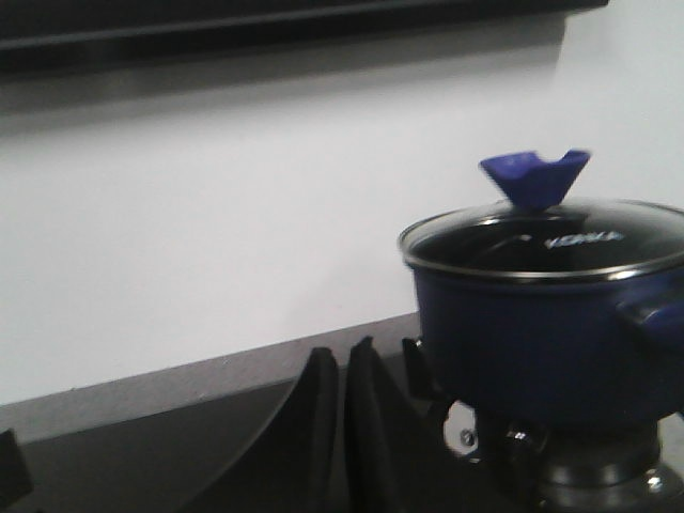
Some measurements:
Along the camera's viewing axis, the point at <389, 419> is 3.1 inches out.
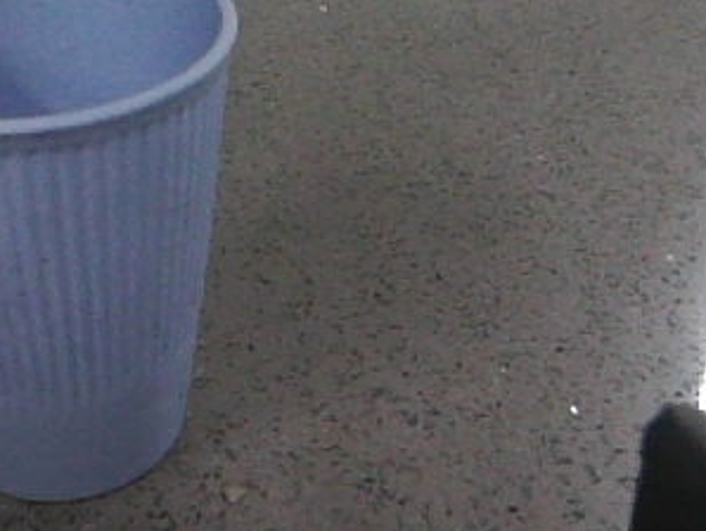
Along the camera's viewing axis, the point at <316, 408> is 11.5 inches out.
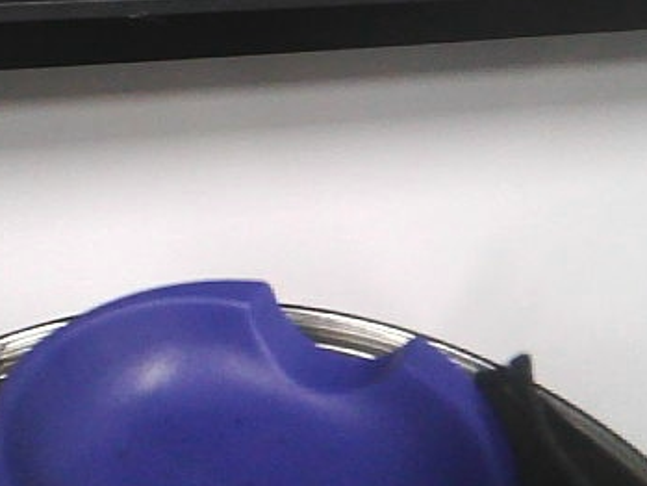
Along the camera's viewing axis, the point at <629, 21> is 14.6 inches out.
